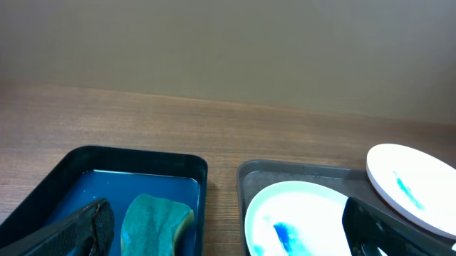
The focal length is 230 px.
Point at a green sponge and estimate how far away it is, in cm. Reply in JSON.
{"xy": [159, 219], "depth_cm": 24.8}
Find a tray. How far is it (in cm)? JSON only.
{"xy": [260, 173], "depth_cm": 38.6}
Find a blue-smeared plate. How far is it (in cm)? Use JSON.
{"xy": [293, 227], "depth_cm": 29.6}
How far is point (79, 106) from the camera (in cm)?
49.1
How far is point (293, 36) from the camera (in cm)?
54.0
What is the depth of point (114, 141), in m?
0.40
